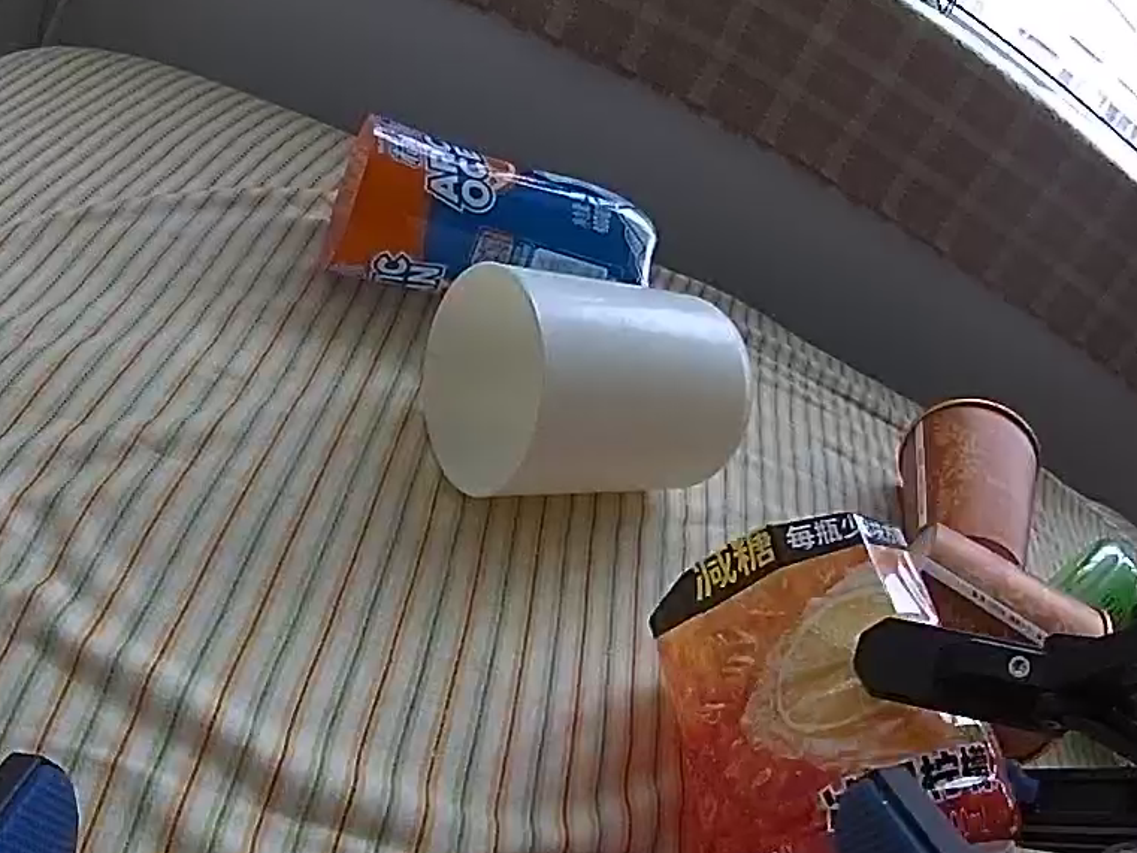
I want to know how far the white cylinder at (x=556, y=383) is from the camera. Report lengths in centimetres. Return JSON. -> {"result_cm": 25.5}
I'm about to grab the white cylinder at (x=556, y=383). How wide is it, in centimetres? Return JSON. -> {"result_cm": 6.6}
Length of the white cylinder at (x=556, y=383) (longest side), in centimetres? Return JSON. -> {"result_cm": 10.9}
